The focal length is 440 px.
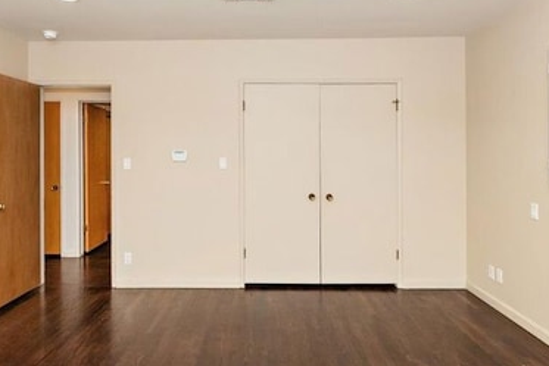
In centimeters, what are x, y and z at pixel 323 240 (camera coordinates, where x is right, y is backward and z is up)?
(49, -459, -57)

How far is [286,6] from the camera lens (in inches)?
132

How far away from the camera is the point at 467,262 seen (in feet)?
15.0

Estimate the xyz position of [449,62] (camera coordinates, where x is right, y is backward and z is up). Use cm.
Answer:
(176, -446, 123)

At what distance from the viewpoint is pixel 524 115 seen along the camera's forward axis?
3514 millimetres

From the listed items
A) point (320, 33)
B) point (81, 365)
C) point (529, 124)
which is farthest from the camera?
point (320, 33)

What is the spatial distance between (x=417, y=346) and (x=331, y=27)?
2704mm

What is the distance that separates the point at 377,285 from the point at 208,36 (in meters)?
3.04

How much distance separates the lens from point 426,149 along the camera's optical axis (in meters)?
4.52

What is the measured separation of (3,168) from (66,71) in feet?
3.95

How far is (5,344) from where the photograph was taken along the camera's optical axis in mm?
3196

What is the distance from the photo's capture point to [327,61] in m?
4.44

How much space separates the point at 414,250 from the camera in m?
4.58

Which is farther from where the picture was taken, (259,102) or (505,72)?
(259,102)

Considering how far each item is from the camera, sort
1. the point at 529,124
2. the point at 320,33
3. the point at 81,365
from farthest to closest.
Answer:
the point at 320,33, the point at 529,124, the point at 81,365

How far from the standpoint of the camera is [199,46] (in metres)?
4.39

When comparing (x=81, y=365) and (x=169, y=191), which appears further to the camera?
(x=169, y=191)

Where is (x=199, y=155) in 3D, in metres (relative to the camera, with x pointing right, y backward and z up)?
(-0.77, -4.46, 0.29)

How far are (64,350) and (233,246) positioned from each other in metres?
1.85

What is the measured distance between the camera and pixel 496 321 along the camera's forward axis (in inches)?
148

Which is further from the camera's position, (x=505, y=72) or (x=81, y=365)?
(x=505, y=72)

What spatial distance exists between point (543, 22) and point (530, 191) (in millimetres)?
1252

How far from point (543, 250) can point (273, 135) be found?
8.17 feet
